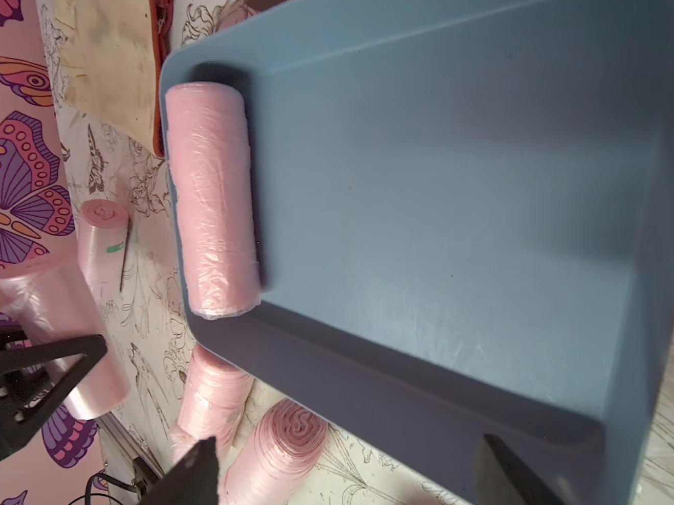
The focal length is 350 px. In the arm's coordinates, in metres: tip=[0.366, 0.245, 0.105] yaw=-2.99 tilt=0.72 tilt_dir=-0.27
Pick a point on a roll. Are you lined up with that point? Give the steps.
Roll: pixel (207, 115)
Where the gripper would land, going straight down: (471, 347)
Error right in the image ≈ -0.152 m
Error up in the image ≈ 0.109 m
Image right, in the arm's axes = (cos(yaw), sin(yaw)) = (cos(-2.99), sin(-2.99)) = (-0.989, -0.151)
Image up, in the arm's axes = (-sin(yaw), cos(yaw)) = (0.151, -0.989)
Move = error right * image right + error up * image up = -0.152 * (-0.989, -0.151) + 0.109 * (0.151, -0.989) = (0.167, -0.085) m
New position = tip + move = (0.366, 0.245) + (0.167, -0.085) = (0.533, 0.160) m
Distance to move = sqrt(0.167^2 + (-0.085)^2) = 0.187 m
Lined up (within 0.02 m)? 0.187 >= 0.02, so no
